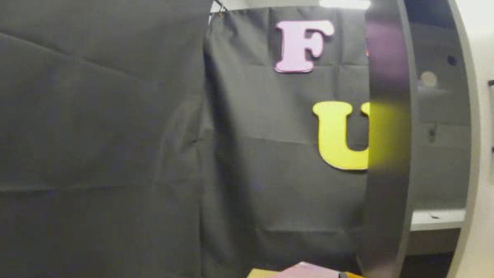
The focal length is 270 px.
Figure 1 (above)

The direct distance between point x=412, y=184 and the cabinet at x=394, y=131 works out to 157 millimetres.
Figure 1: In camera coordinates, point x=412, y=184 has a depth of 390 millimetres.
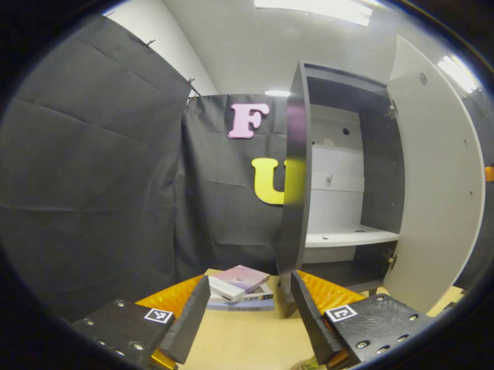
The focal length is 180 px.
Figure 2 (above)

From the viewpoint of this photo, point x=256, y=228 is 1045 millimetres away.
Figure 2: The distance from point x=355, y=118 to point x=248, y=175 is 762 millimetres.
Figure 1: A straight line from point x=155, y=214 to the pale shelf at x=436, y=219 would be 877 millimetres long.
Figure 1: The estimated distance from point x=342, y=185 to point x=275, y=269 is 511 millimetres.
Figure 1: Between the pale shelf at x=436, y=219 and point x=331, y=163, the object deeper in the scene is point x=331, y=163.
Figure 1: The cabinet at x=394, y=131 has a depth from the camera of 497 millimetres.
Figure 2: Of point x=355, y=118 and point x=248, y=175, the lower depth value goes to point x=355, y=118.
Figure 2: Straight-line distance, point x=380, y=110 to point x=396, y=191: 399 millimetres.
